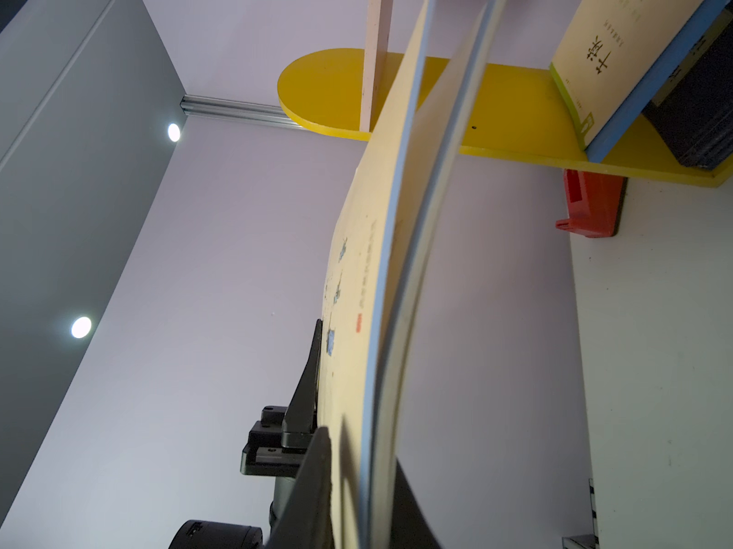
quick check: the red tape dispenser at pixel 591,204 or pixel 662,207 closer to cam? pixel 662,207
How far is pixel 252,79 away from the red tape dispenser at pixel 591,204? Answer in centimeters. roughly 77.6 cm
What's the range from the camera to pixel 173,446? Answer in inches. roughly 21.8 in
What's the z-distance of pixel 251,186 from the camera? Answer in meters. roughly 0.744 m
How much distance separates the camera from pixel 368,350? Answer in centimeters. roughly 7.4 cm
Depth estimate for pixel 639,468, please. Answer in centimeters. roughly 40.8 cm
